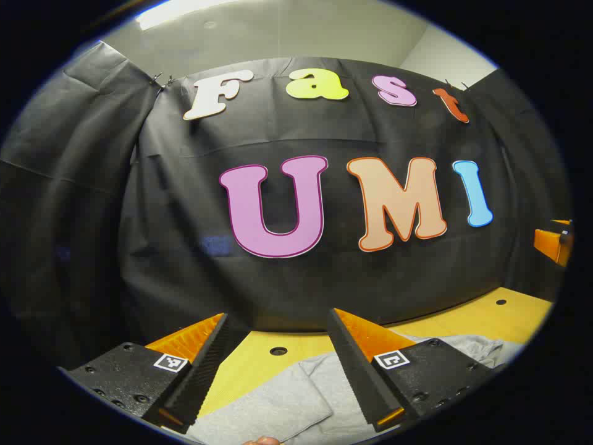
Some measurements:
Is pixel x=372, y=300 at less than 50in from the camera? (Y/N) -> Y
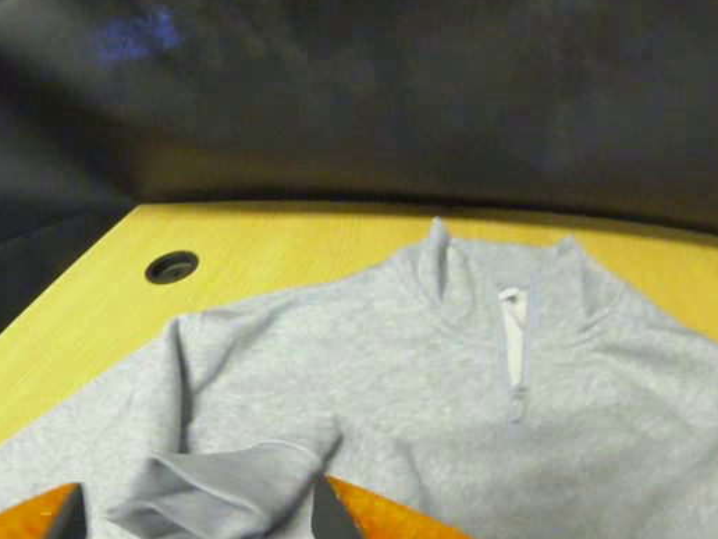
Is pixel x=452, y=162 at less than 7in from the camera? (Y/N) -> N
